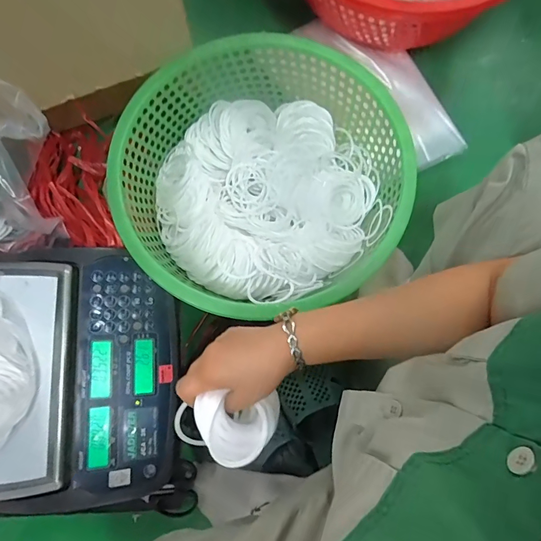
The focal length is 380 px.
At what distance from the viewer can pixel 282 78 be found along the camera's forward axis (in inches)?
25.53

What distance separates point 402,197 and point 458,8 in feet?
1.039

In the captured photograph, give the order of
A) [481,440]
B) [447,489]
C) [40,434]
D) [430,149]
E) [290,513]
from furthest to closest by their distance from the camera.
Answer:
[430,149]
[40,434]
[290,513]
[481,440]
[447,489]

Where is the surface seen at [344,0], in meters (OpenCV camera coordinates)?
(0.118, -0.428, 0.610)

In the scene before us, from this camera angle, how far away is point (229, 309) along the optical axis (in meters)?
0.504

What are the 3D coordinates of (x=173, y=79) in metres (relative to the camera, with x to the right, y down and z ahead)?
(-0.151, -0.298, 0.600)

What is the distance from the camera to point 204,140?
2.147 feet

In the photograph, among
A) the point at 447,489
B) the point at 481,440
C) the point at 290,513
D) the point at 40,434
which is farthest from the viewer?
the point at 40,434

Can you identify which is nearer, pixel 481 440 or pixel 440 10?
pixel 481 440

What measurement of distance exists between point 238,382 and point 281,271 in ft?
0.774

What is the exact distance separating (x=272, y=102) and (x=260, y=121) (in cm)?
5.5

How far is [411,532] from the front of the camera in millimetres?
167

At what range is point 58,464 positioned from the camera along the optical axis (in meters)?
0.481

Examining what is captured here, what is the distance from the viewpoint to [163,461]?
53.3 centimetres

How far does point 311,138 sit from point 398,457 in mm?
543

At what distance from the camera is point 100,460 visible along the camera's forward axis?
19.67 inches

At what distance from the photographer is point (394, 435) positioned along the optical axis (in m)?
0.245

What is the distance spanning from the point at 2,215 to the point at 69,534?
1.800 feet

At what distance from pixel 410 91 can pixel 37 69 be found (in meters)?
0.610

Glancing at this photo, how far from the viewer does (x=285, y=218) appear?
0.660 metres

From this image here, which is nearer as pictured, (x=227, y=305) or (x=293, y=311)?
(x=293, y=311)

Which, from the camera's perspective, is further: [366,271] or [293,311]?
[366,271]

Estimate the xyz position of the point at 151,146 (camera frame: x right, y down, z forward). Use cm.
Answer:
(-19.4, -20.3, 62.8)
